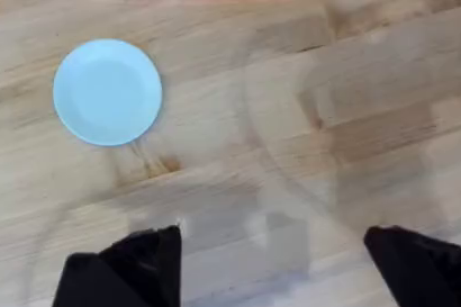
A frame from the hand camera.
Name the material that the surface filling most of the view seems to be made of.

Light-coloured wood

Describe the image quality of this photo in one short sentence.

The photo is low-resolution and slightly soft, with faint shadows or reflections across the surface.

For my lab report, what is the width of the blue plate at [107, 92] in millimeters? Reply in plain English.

I'd estimate 116 mm.

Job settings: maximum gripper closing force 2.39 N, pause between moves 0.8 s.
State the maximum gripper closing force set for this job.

The maximum gripper closing force is 2.39 N.

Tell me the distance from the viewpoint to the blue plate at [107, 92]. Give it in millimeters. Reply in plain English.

It's 440 mm away.

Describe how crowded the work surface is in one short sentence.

The surface is almost empty, with just one round, light blue dish-like object on it.

